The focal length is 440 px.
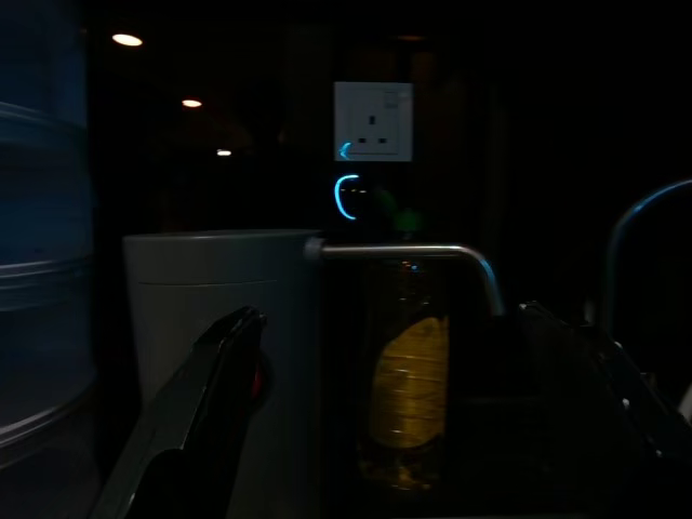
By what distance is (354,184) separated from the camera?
1.512 ft

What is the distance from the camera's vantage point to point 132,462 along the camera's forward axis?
6.4 cm

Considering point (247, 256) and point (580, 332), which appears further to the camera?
point (247, 256)

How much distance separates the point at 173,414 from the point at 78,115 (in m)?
0.380

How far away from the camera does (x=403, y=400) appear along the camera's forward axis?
431mm

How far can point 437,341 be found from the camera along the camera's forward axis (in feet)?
1.395

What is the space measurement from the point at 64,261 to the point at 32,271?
0.089 feet

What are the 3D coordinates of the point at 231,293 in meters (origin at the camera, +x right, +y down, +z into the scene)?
(-0.070, 0.020, 0.254)

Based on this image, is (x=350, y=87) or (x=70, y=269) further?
(x=350, y=87)

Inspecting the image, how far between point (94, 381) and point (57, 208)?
149 mm

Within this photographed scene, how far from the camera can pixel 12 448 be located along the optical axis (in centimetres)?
28.4

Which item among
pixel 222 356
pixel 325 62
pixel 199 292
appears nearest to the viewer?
pixel 222 356

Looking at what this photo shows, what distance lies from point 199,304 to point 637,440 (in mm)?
228

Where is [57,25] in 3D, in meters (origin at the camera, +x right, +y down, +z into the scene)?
(-0.229, -0.183, 0.339)

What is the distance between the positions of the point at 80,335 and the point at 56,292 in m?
0.084

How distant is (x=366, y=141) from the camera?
45.9 centimetres

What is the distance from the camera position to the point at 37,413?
30.5 cm

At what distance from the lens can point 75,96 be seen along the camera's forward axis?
359mm

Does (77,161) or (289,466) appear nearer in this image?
(289,466)

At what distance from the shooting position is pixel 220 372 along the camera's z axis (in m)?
0.078

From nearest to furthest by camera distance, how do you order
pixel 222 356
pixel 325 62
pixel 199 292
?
pixel 222 356 < pixel 199 292 < pixel 325 62

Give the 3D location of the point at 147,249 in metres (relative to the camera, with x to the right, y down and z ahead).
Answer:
(-0.120, -0.006, 0.256)

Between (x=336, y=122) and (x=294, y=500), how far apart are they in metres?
0.344
